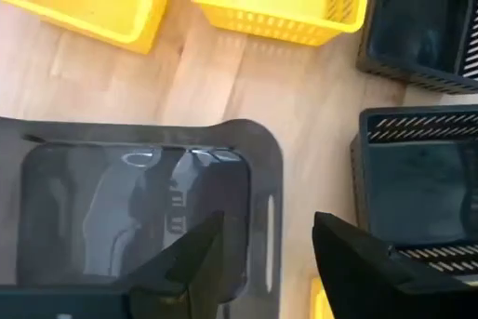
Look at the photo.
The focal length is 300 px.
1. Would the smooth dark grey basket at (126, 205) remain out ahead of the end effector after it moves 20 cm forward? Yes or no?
No.
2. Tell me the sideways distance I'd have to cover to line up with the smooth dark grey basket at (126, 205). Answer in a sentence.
The lateral move that lines the hand up with the smooth dark grey basket at (126, 205) is 10.3 cm left.
